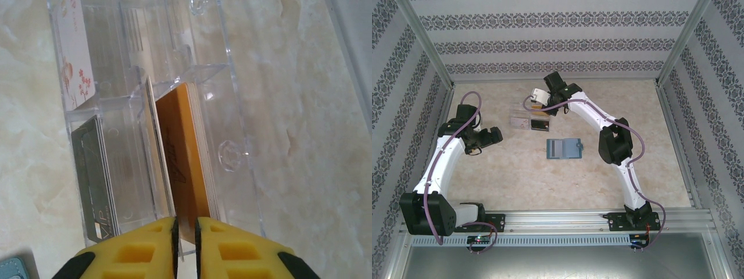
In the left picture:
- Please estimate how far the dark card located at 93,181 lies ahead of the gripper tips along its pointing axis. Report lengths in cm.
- 6.0 cm along the approach axis.
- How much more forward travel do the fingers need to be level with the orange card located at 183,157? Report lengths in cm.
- 2.8 cm in the pointing direction.
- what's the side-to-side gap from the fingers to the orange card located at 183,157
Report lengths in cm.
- Just about 0.2 cm to the left.
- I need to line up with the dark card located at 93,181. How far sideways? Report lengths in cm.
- Looks like 6.4 cm to the left.
